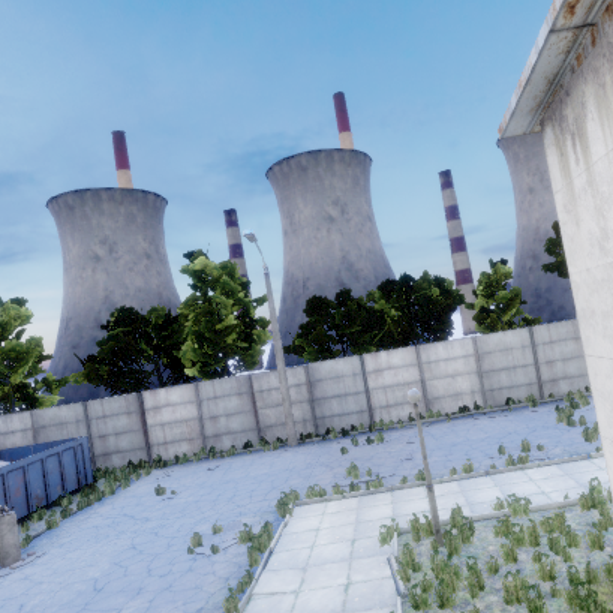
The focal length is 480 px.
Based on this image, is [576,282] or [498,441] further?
[498,441]

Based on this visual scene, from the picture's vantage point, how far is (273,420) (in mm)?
25060

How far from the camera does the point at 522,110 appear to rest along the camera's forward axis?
730 cm

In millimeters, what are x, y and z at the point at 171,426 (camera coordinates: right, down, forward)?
(-6738, 6177, 25995)

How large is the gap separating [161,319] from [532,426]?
24.5 m

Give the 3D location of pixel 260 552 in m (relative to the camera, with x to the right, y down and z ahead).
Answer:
(-1.06, 6.05, 12.14)

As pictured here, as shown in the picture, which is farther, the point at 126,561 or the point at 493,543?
the point at 126,561

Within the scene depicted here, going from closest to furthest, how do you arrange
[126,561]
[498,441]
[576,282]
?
[576,282] → [126,561] → [498,441]

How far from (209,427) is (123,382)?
7.77 meters

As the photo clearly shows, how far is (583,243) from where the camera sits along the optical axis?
6.80 meters

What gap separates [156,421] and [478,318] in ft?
61.5

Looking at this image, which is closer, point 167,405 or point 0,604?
point 0,604

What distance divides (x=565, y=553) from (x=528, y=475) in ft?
16.5

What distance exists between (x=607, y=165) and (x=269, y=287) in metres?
19.3

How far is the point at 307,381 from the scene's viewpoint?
2470cm

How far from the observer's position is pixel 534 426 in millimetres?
18376

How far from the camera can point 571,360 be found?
2269 cm

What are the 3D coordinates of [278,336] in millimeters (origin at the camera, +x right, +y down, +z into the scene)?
(-1239, 1466, 23963)

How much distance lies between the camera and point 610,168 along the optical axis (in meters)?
5.67

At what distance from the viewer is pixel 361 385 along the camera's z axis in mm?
24464

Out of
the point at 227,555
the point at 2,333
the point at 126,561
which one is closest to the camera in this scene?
the point at 227,555

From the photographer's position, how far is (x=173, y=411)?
2601 centimetres

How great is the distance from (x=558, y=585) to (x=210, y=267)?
23551 mm
